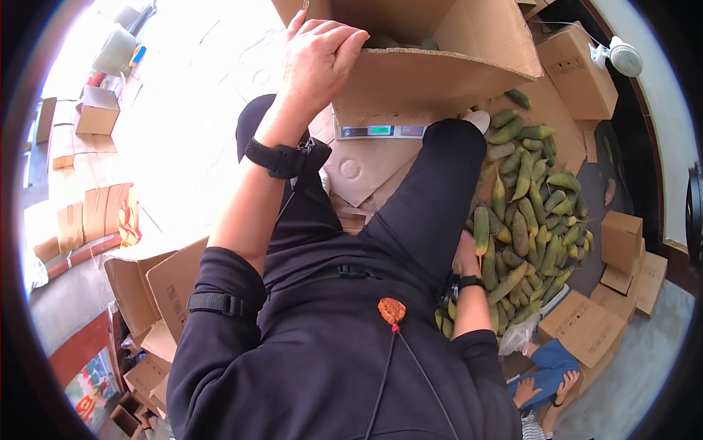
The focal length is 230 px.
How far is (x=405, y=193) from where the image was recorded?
41.0 cm

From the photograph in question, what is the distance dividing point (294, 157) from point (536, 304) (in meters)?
1.270

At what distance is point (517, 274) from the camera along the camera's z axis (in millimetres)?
697

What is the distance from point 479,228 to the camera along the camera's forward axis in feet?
2.414

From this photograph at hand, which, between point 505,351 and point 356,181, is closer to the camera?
point 356,181

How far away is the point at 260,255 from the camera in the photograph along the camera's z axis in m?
0.257

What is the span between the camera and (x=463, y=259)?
0.498 meters

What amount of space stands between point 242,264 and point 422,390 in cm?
22.5

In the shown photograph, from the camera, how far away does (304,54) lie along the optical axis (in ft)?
0.532

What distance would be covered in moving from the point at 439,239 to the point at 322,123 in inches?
23.44

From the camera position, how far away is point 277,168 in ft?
0.716

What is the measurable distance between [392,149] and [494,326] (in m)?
0.818

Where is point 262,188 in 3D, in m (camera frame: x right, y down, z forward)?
(-0.106, -0.033, 0.220)

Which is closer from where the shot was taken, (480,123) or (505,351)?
(480,123)

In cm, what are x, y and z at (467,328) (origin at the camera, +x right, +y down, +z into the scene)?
(20.2, 20.7, 36.4)

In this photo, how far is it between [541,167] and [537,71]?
0.719 meters

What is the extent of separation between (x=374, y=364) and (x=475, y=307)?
0.321 metres

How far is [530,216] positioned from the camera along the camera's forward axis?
2.362 ft

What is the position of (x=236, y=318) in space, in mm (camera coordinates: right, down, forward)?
(-119, 93, 175)

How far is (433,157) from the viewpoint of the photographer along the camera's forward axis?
0.385m
